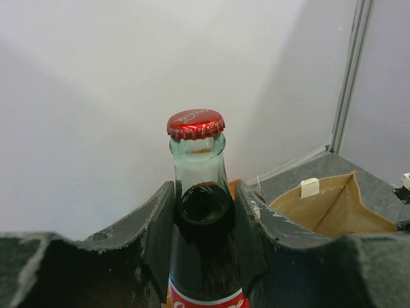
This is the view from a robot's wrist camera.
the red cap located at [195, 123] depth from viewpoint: 110 millimeters
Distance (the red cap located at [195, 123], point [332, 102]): 916 millimeters
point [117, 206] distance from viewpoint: 692 millimeters
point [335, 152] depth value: 1003 millimeters
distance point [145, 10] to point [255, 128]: 442 millimeters
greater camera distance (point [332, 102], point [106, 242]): point [332, 102]
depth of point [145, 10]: 497 millimeters
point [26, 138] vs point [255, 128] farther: point [255, 128]
